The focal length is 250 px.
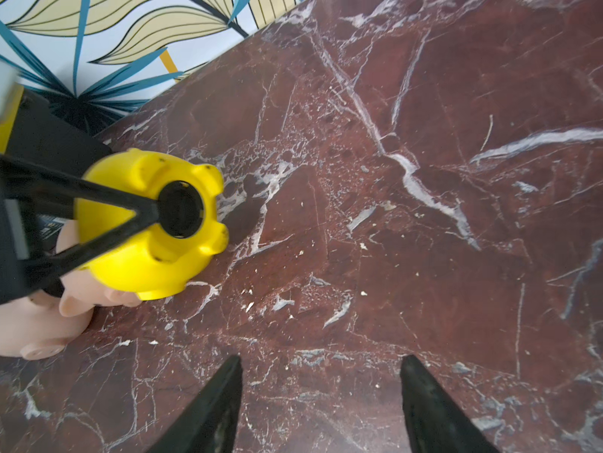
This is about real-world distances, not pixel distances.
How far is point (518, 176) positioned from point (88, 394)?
1.760 feet

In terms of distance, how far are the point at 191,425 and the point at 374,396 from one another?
179mm

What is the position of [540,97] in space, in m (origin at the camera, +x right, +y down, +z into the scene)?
(0.206, -0.103, 0.202)

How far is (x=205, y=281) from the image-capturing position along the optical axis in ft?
1.036

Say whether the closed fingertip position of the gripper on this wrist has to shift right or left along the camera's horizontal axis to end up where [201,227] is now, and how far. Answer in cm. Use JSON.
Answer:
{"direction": "left", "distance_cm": 9.4}

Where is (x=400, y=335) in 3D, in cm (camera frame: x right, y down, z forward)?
(8.2, 8.3, 20.5)

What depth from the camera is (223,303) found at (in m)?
0.295

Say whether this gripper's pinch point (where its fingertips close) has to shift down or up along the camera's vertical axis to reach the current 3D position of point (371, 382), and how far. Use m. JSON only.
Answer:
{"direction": "down", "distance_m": 0.069}

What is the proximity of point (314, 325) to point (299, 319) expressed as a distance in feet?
0.056

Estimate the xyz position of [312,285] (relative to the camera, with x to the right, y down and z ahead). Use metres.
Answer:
(0.012, 0.054, 0.252)

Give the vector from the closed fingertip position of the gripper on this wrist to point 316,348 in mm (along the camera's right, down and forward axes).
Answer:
(6, 54, 138)

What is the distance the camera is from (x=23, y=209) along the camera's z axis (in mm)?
139

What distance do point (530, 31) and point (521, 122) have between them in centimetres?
9.1

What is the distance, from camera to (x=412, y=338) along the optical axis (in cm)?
20.0

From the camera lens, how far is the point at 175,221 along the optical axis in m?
0.214

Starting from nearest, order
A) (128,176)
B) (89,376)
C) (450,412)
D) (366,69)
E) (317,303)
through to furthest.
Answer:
1. (450,412)
2. (128,176)
3. (317,303)
4. (366,69)
5. (89,376)

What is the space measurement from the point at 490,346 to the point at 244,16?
53.2cm

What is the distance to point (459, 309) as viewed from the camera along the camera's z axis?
19.1cm

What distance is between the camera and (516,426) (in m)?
0.160

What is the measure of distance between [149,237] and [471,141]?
276 millimetres

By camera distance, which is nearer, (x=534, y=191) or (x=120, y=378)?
(x=534, y=191)

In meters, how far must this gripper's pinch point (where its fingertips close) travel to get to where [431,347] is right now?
0.141

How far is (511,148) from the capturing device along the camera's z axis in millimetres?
203

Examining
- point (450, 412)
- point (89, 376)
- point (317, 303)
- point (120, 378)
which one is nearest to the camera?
point (450, 412)

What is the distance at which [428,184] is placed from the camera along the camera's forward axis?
0.226 meters

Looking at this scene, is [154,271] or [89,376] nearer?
[154,271]
